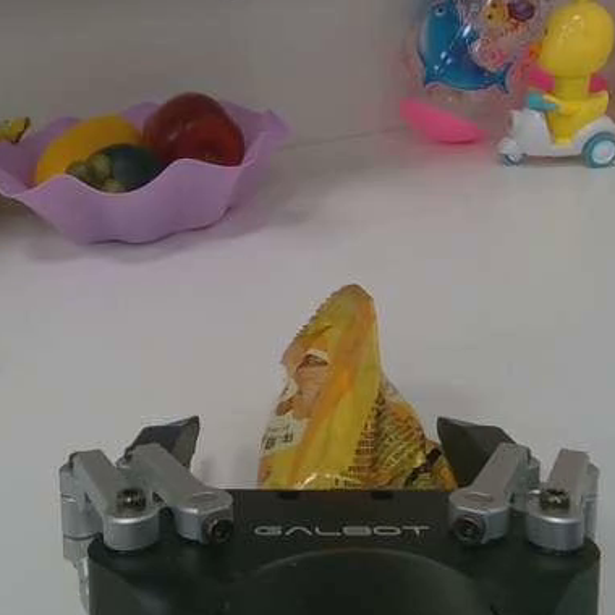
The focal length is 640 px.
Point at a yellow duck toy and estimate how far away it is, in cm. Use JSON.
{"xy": [578, 33], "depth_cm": 44.7}
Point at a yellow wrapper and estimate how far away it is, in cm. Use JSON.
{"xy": [345, 429], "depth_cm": 18.7}
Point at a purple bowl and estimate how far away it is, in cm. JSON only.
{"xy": [190, 196], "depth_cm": 39.9}
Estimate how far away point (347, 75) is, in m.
0.590
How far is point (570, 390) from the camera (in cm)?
26.0
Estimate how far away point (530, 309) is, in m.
0.317
